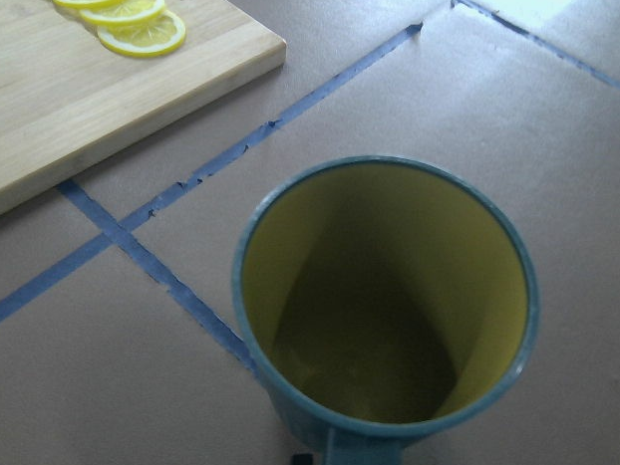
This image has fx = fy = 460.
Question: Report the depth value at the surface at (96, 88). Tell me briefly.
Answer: Looks like 290 mm.

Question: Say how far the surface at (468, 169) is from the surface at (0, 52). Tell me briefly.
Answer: Around 317 mm.

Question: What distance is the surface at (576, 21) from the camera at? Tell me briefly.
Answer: Roughly 464 mm.

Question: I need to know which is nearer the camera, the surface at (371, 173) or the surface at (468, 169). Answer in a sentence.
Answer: The nearer one is the surface at (371, 173).

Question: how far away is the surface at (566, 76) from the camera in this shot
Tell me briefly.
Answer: Approximately 406 mm.

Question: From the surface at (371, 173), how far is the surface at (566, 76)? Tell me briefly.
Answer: Close to 357 mm.

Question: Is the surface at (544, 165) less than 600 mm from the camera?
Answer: yes

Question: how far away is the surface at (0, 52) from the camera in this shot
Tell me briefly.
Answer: Roughly 295 mm.

